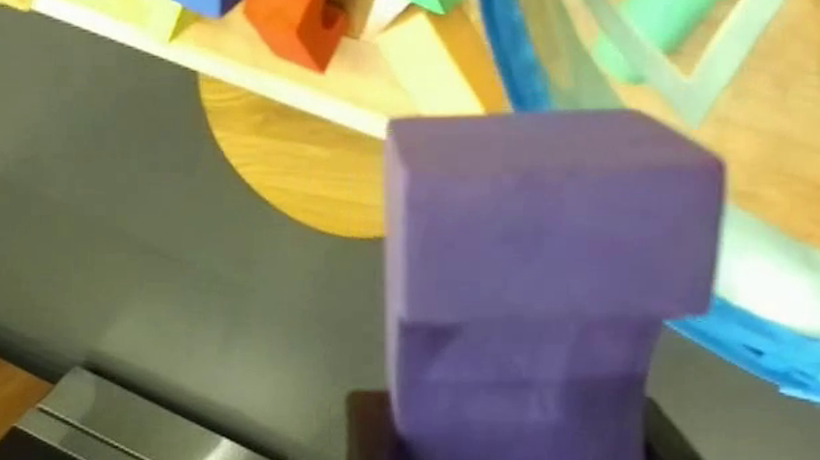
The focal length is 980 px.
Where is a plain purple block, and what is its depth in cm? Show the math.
Position in the image: (553, 209)
Edge pixels: (387, 219), (720, 213)
Apparent size = √((720 − 387)² + (219 − 213)²) = 333 px
True size ≈ 4.2 cm
Depth = focal length × true size ÷ apparent size = 980 × 4.2 ÷ 333 = 12.4 cm
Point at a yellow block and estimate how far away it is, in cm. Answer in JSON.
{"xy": [434, 48], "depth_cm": 57.2}
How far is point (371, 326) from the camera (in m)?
2.330
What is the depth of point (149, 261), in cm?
257.8
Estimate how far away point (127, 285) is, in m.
2.688
